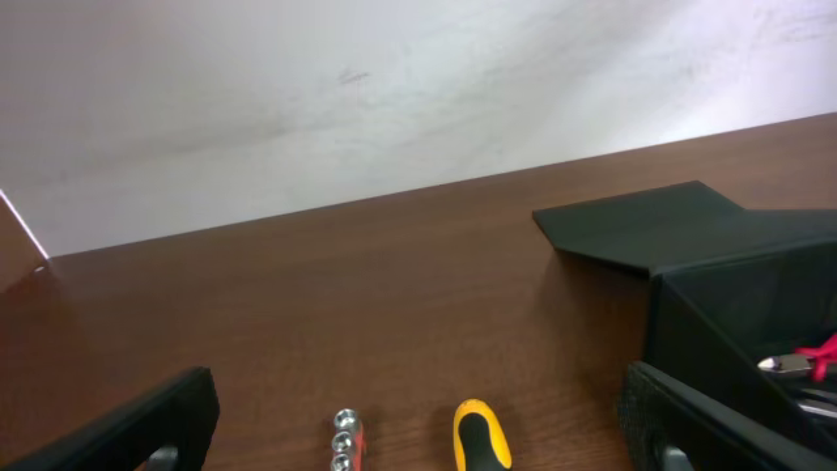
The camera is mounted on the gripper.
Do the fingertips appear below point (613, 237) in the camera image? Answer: Yes.
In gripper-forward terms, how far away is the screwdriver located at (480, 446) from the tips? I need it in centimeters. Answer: 8.8 centimeters.
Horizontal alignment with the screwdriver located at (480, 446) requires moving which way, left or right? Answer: Right.
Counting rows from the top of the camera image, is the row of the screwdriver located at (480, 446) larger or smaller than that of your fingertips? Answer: Larger.
